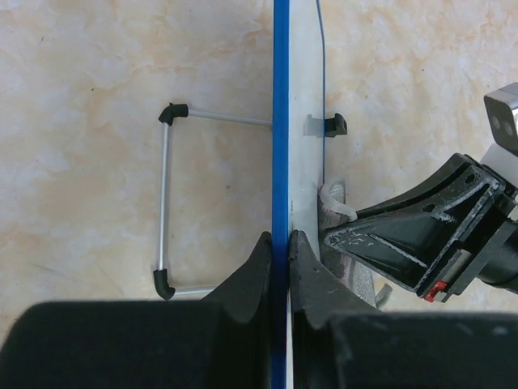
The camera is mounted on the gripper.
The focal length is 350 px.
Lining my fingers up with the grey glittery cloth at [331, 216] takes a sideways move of 0.037 m right.
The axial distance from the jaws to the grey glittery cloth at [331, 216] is 0.081 m.
